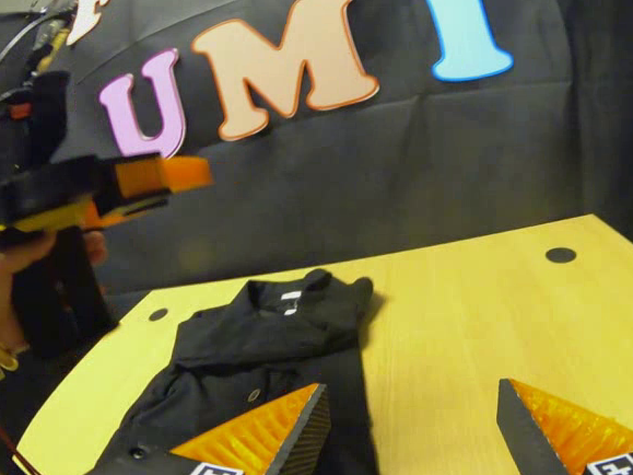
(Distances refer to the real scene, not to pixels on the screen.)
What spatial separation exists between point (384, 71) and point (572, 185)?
474 millimetres

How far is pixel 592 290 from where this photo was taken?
35.8 cm

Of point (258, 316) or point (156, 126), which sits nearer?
point (258, 316)

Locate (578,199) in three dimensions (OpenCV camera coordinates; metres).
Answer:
(0.553, -0.105, 0.620)

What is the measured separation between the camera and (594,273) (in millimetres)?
391

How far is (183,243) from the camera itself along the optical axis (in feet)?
2.90

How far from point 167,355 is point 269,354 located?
22.4 cm

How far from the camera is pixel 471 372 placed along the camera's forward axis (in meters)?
0.31

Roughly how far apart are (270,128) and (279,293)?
38.5 centimetres

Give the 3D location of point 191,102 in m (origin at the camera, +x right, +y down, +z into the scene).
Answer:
(-0.302, -0.348, 0.743)

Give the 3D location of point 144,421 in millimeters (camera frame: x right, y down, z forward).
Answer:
(-227, 240, 346)

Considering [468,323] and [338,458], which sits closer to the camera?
[338,458]

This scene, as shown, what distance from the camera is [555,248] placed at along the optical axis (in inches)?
19.67

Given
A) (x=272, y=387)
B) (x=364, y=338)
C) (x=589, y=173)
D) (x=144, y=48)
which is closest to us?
(x=272, y=387)

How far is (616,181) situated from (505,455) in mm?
732

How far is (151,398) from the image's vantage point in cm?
38.3

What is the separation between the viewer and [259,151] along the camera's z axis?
754 mm

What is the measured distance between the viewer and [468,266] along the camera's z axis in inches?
21.14

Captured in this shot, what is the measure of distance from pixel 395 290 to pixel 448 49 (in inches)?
20.64

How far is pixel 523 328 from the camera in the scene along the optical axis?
0.34m

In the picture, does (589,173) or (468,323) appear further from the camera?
(589,173)

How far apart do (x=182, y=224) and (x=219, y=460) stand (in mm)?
849

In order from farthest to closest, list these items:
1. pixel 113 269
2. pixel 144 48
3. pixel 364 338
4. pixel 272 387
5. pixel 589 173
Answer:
pixel 113 269, pixel 144 48, pixel 589 173, pixel 364 338, pixel 272 387
